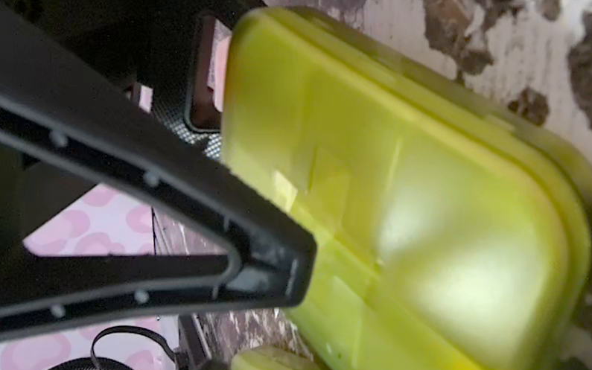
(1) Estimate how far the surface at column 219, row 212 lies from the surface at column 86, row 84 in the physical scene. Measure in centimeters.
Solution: 3.1
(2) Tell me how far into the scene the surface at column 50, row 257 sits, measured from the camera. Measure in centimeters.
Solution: 11.9
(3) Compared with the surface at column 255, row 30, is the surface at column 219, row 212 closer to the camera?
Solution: yes
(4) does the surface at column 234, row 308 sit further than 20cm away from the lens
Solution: no
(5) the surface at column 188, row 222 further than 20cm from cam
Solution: no
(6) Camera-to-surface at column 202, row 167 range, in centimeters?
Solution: 9.5
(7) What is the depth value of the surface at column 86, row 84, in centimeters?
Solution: 9.3
